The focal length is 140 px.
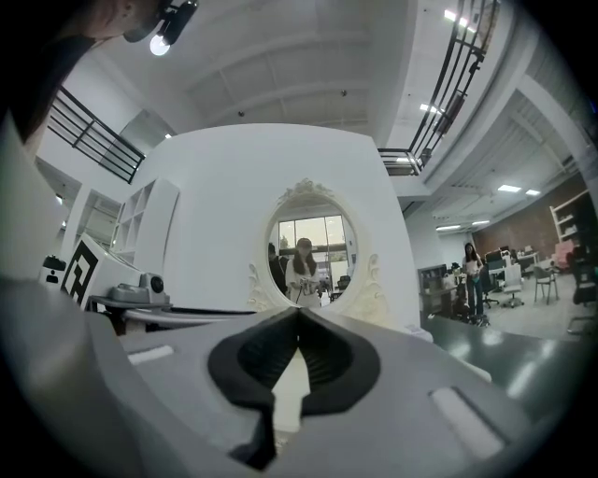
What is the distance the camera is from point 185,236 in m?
0.892

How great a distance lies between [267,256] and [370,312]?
55.5 cm

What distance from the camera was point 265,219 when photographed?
751 mm

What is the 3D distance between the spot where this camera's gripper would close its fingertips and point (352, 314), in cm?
58.0

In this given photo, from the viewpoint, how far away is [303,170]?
84.0 centimetres

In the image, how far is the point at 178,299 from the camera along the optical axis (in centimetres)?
75.9

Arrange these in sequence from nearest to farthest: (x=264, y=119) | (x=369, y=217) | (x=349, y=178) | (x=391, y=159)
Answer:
(x=369, y=217), (x=349, y=178), (x=391, y=159), (x=264, y=119)

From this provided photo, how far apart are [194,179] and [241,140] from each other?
1.841ft

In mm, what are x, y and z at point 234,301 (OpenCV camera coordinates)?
(-347, 332, 682)

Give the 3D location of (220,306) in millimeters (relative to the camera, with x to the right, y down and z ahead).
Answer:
(-450, 381, 690)

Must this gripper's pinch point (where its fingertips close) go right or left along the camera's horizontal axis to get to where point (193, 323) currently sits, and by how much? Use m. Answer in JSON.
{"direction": "left", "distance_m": 0.063}

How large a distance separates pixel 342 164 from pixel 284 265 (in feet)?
2.308

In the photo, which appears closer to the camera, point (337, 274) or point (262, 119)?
point (337, 274)

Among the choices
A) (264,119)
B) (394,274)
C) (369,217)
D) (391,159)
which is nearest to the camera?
(394,274)

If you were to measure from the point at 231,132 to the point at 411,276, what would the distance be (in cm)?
192.7

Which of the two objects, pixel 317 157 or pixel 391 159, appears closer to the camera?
pixel 317 157

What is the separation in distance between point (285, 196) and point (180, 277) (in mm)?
916

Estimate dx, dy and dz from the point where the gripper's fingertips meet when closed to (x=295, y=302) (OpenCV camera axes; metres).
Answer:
(-0.012, 0.254, 0.537)

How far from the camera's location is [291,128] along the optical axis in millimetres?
1011

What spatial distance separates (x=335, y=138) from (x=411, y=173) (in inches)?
107.90

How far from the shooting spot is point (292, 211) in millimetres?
781

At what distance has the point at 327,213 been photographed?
736 mm

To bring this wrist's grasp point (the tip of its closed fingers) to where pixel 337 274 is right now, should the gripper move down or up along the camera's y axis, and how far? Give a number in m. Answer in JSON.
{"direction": "down", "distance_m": 0.117}

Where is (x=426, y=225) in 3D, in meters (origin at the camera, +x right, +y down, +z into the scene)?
(3.590, -0.393, 3.181)

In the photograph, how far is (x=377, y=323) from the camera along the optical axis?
0.519m

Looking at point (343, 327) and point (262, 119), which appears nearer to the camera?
point (343, 327)

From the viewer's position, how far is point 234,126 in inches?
47.98
